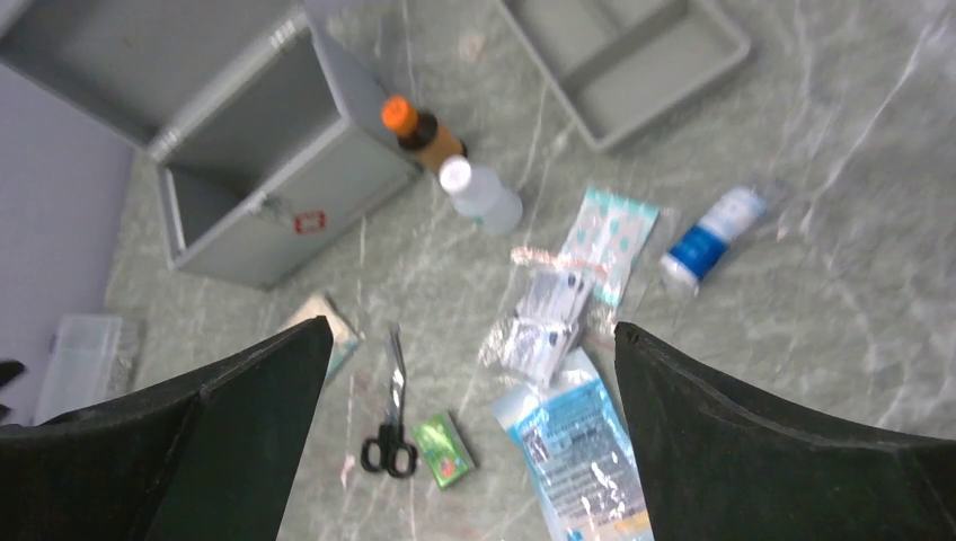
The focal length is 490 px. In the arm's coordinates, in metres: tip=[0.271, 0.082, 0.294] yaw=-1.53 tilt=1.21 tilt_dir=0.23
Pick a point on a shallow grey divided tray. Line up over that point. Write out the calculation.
Shallow grey divided tray: pixel (628, 55)
Where the gripper would land: (638, 384)
Gap right in the picture ≈ 0.019 m (measured parallel to the ground, though from here the point appears left of the landing spot)
Gap up in the picture ≈ 0.299 m
Picture right, in the arm's axes = (cos(yaw), sin(yaw)) = (cos(-1.53), sin(-1.53)) = (0.041, -0.999)
Picture up, in the arm's axes = (-sin(yaw), cos(yaw)) = (0.999, 0.041)
Move = gap right × picture right + gap up × picture up = 0.019 × (0.041, -0.999) + 0.299 × (0.999, 0.041) = (0.299, -0.007) m
Target = tip + move = (0.271, 0.082) + (0.299, -0.007) = (0.570, 0.075) m
Distance to move = √(0.299² + (-0.007)²) = 0.299 m
Already lined up (within 0.02 m)? 0.299 ≥ 0.02, so no
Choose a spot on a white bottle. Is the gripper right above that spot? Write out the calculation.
White bottle: pixel (486, 202)
Where the gripper would land: (638, 384)
Gap right in the picture ≈ -0.097 m
Gap up in the picture ≈ 0.147 m
Picture right, in the arm's axes = (cos(yaw), sin(yaw)) = (cos(-1.53), sin(-1.53)) = (0.041, -0.999)
Picture up, in the arm's axes = (-sin(yaw), cos(yaw)) = (0.999, 0.041)
Move = gap right × picture right + gap up × picture up = -0.097 × (0.041, -0.999) + 0.147 × (0.999, 0.041) = (0.143, 0.103) m
Target = tip + move = (0.271, 0.082) + (0.143, 0.103) = (0.414, 0.185) m
Distance to move = √(0.143² + 0.103²) = 0.176 m
Lined up (within 0.02 m)? 0.176 ≥ 0.02, so no
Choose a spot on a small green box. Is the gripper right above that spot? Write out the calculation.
Small green box: pixel (436, 436)
Where the gripper would land: (638, 384)
Gap right in the picture ≈ -0.173 m
Gap up in the picture ≈ -0.041 m
Picture right, in the arm's axes = (cos(yaw), sin(yaw)) = (cos(-1.53), sin(-1.53)) = (0.041, -0.999)
Picture up, in the arm's axes = (-sin(yaw), cos(yaw)) = (0.999, 0.041)
Move = gap right × picture right + gap up × picture up = -0.173 × (0.041, -0.999) + (-0.041) × (0.999, 0.041) = (-0.048, 0.171) m
Target = tip + move = (0.271, 0.082) + (-0.048, 0.171) = (0.223, 0.253) m
Distance to move = √((-0.048)² + 0.171²) = 0.178 m
Lined up (within 0.02 m)? 0.178 ≥ 0.02, so no
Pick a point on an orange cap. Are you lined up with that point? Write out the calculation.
Orange cap: pixel (399, 115)
Where the gripper would land: (638, 384)
Gap right in the picture ≈ -0.167 m
Gap up in the picture ≈ 0.231 m
Picture right, in the arm's axes = (cos(yaw), sin(yaw)) = (cos(-1.53), sin(-1.53)) = (0.041, -0.999)
Picture up, in the arm's axes = (-sin(yaw), cos(yaw)) = (0.999, 0.041)
Move = gap right × picture right + gap up × picture up = -0.167 × (0.041, -0.999) + 0.231 × (0.999, 0.041) = (0.224, 0.176) m
Target = tip + move = (0.271, 0.082) + (0.224, 0.176) = (0.495, 0.258) m
Distance to move = √(0.224² + 0.176²) = 0.285 m
Lined up (within 0.02 m)? 0.285 ≥ 0.02, so no
